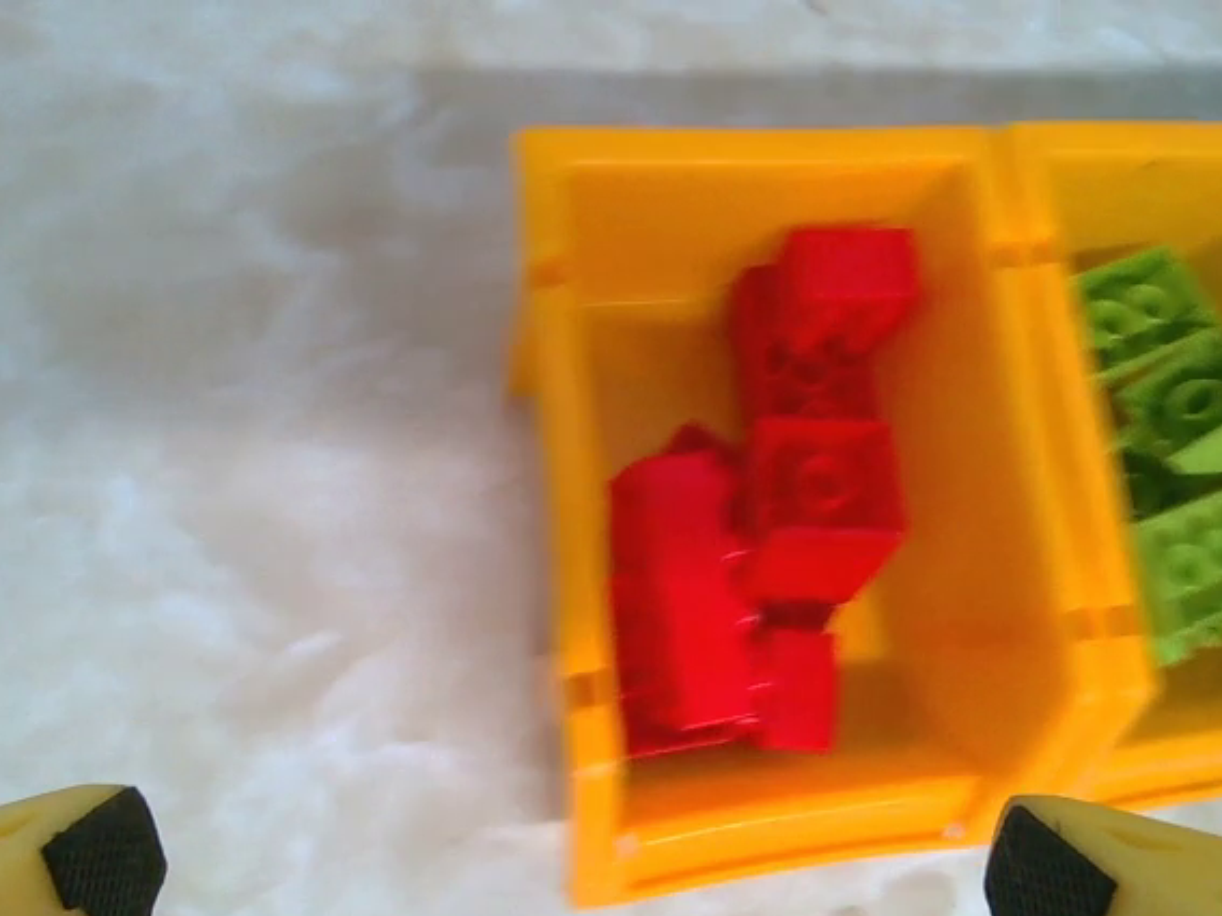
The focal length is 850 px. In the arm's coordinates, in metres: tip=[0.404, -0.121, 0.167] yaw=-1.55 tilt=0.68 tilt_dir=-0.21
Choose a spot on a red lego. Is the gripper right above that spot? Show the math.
Red lego: at (824, 507)
Where the gripper would land: (471, 750)
Offset right in the picture ≈ 0.075 m
Offset up in the picture ≈ 0.058 m
Picture right, in the arm's axes = (cos(yaw), sin(yaw)) = (cos(-1.55), sin(-1.55)) = (0.021, -1.000)
Picture up, in the arm's axes = (-sin(yaw), cos(yaw)) = (1.000, 0.021)
Move = offset right * picture right + offset up * picture up = 0.075 * (0.021, -1.000) + 0.058 * (1.000, 0.021) = (0.060, -0.074) m
Goal = tip + move = (0.404, -0.121) + (0.060, -0.074) = (0.464, -0.195) m
Distance to move = sqrt(0.060^2 + (-0.074)^2) = 0.095 m
Lined up (within 0.02 m)? 0.095 >= 0.02, so no
